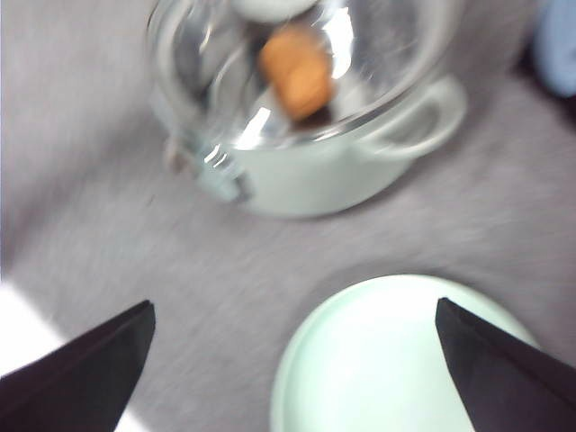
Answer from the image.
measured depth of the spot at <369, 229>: 38.6 cm
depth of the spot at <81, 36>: 58.2 cm
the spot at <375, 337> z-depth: 33.5 cm
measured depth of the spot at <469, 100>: 42.7 cm
